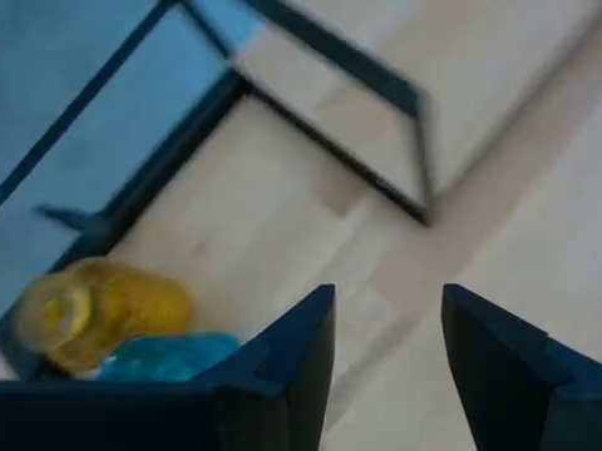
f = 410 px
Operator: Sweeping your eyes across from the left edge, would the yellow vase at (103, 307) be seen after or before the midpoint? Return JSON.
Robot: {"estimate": "before"}
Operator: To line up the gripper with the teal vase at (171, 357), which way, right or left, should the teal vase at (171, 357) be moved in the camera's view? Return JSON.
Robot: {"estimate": "right"}
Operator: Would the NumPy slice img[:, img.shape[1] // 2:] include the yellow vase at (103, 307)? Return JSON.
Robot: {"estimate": "no"}
